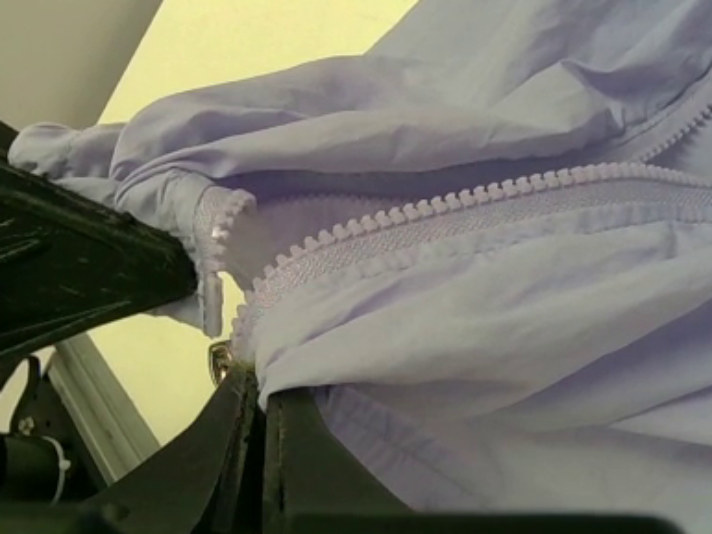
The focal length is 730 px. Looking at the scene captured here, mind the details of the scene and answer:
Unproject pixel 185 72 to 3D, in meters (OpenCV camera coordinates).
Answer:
(-0.149, -0.169, 0.630)

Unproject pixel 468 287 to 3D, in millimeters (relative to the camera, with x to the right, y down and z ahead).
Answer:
(26, 5, 170)

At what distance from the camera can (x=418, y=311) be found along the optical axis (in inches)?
6.29

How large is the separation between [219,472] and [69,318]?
106 mm

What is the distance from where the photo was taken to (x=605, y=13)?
11.61 inches

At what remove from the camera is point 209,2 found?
64.2 centimetres

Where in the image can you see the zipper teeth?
(448, 207)

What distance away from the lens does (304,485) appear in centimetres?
8.3

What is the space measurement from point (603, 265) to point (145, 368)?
0.406 meters

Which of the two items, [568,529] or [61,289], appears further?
[61,289]

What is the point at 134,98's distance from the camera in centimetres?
67.9

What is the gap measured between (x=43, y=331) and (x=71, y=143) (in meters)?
0.048

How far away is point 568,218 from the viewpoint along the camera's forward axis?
19.8 cm

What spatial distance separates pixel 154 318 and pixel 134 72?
281 mm

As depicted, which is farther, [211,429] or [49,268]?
[49,268]

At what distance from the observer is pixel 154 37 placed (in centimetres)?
69.1

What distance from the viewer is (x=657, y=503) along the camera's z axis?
24.8 cm

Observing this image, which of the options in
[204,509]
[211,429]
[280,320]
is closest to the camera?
[204,509]
